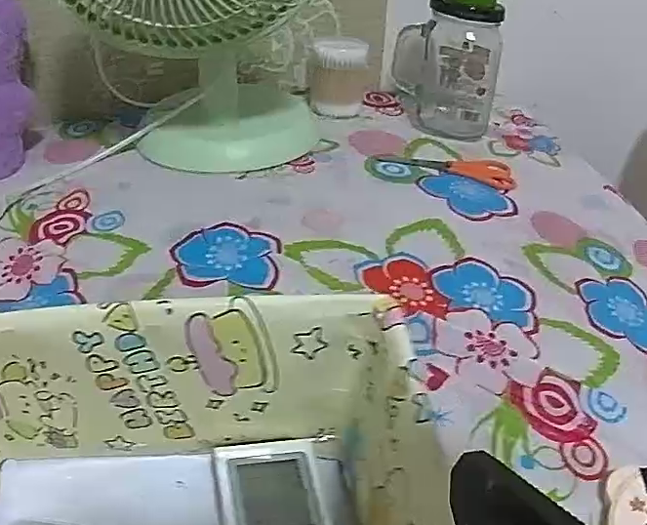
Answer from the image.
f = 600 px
How far away does the point at 339,464 sit from the point where this was shot in metres? 0.249
Find the distance between the point at 304,47 and the camera. Answer in metres. 0.643
what is distance of the point at 193,388 to the camera
Answer in metres. 0.237
What's the range from the camera to the point at 248,242 in metres? 0.425
